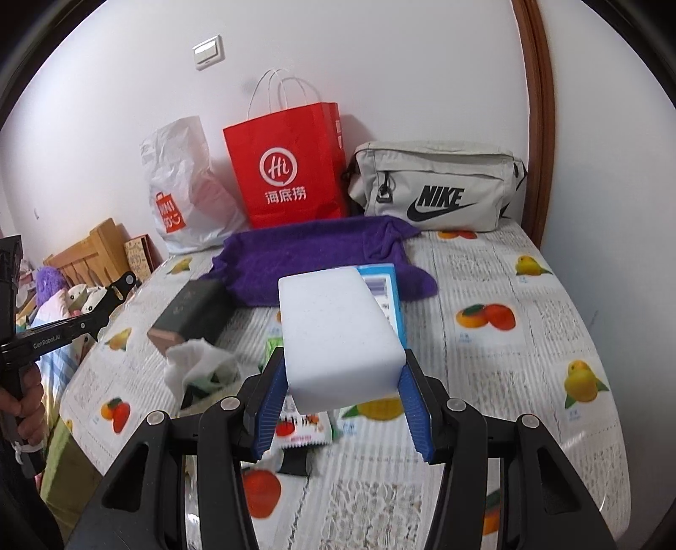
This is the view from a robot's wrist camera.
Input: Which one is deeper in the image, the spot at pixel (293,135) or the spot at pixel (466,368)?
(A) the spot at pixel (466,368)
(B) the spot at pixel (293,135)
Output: B
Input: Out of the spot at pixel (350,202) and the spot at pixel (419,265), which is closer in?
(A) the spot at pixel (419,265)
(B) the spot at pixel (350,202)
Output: A
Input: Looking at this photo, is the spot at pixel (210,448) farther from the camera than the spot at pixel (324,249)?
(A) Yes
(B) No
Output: B
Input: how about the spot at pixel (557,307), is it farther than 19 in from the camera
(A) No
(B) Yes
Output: A
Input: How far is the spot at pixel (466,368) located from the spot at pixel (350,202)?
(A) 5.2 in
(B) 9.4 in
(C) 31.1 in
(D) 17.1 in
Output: D
